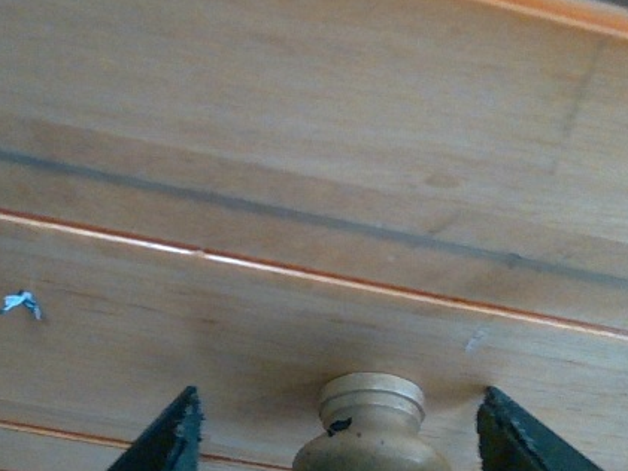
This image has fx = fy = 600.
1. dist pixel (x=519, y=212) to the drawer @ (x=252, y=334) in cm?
4.4
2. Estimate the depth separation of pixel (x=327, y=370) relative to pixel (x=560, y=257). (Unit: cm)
2.2
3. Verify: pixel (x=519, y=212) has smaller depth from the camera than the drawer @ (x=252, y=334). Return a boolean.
True
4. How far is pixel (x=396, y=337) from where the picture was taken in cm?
9.1
